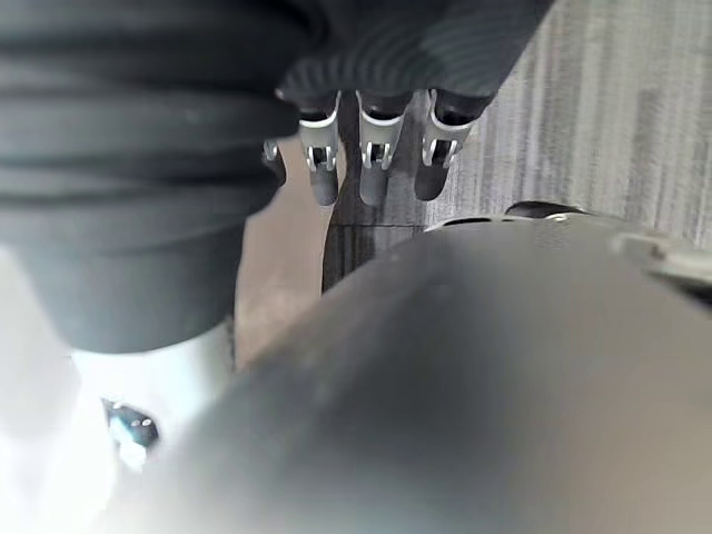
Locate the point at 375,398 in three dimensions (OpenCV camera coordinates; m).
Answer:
(0.006, 0.024, 0.067)

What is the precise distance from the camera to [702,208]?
57.7 centimetres

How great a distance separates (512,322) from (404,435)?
0.149ft

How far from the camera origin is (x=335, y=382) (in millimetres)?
70

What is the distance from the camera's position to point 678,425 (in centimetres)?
6.6

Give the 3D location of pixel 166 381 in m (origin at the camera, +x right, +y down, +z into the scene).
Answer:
(-0.036, 0.020, 0.067)

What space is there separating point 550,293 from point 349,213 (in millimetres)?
577

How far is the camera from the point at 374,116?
0.129 metres

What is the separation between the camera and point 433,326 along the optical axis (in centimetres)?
8.4

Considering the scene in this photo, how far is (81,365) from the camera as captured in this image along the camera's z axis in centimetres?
6.6

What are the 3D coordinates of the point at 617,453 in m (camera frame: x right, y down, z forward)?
(0.049, 0.032, 0.061)

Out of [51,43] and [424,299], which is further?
[424,299]

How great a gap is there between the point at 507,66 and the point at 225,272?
0.243 ft

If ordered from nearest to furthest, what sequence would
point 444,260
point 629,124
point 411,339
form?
point 411,339, point 444,260, point 629,124

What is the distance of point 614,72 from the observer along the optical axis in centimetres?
53.2

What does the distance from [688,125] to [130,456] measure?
2.702ft

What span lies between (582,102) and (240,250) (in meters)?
0.694

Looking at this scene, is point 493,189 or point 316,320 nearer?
point 316,320

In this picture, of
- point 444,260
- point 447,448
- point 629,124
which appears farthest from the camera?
point 629,124

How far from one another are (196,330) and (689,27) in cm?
81.8

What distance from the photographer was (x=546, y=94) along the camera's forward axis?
552 millimetres

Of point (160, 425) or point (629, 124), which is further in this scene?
point (629, 124)

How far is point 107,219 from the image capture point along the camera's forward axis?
0.050m
